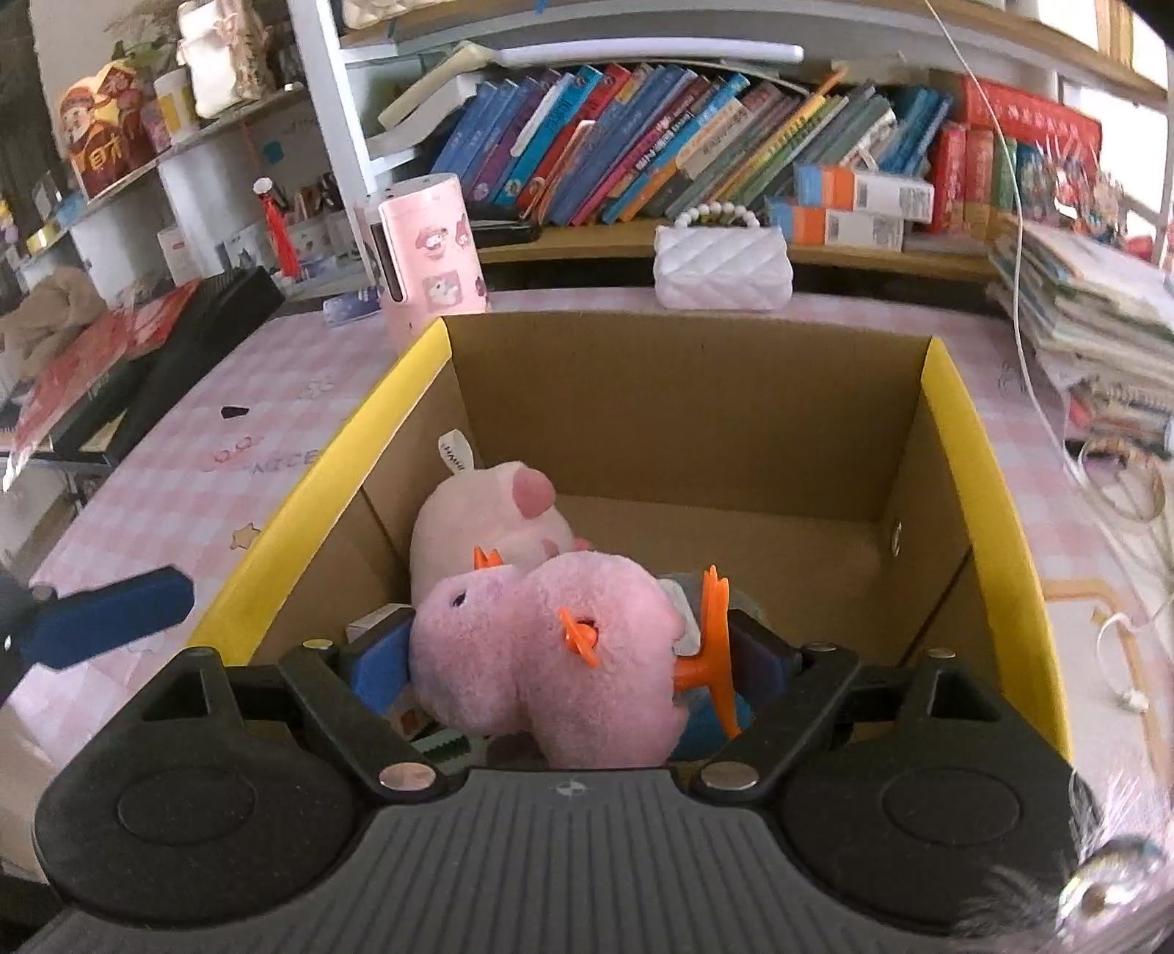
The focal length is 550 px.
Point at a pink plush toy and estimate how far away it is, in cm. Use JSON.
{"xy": [499, 508], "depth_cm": 21.6}
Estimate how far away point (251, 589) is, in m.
0.156
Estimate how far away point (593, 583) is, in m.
0.114
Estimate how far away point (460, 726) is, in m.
0.111
